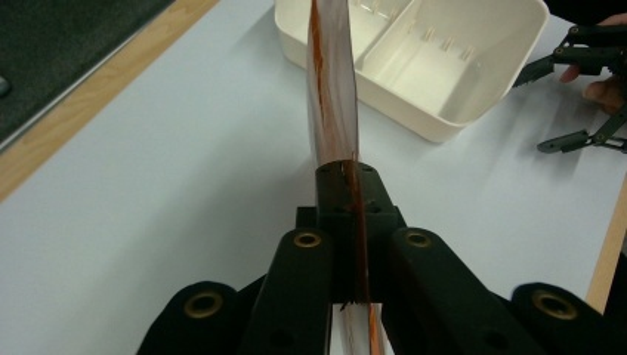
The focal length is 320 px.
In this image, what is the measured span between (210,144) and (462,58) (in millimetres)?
305

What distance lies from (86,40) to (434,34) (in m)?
1.292

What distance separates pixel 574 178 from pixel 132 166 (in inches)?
17.95

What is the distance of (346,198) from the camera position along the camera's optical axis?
3.69 inches

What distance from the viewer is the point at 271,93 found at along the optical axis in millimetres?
361

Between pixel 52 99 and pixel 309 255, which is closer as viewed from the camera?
pixel 309 255

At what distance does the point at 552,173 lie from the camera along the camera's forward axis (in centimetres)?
33.2

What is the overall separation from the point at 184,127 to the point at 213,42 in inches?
4.70

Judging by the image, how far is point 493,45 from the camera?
351 millimetres

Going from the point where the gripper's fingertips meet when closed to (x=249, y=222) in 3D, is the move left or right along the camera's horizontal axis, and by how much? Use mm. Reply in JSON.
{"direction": "left", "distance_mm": 72}

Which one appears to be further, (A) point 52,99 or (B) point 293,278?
(A) point 52,99

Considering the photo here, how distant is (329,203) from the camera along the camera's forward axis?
0.091m

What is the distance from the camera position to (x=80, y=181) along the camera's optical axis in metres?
0.318

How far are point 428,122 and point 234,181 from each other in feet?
0.651

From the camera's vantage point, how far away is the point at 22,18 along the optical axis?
1192 mm

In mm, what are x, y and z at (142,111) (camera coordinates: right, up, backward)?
(-186, 72, -348)

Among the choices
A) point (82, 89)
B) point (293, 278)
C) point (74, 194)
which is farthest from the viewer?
point (82, 89)

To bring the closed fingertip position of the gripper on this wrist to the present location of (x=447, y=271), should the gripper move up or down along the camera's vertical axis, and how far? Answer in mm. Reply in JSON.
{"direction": "down", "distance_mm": 17}

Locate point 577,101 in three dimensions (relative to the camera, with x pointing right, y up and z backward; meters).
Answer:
(0.303, 0.088, -0.365)

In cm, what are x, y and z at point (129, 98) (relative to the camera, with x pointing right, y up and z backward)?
(-20.4, 8.8, -35.3)

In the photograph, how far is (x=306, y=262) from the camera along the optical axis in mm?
67

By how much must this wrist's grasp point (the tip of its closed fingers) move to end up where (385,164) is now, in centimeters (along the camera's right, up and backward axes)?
(6.4, 1.5, -22.0)

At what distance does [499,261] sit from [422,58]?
0.778 feet

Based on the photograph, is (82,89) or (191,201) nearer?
(191,201)

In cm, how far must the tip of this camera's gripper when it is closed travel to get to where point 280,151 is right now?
23.0

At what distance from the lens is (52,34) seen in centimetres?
116.9

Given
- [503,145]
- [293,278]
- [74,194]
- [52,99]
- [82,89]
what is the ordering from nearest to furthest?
[293,278]
[74,194]
[503,145]
[82,89]
[52,99]
